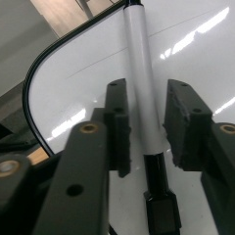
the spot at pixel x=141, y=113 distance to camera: 4 inches
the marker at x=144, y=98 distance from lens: 4 inches
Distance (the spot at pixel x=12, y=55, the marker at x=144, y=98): 62 inches
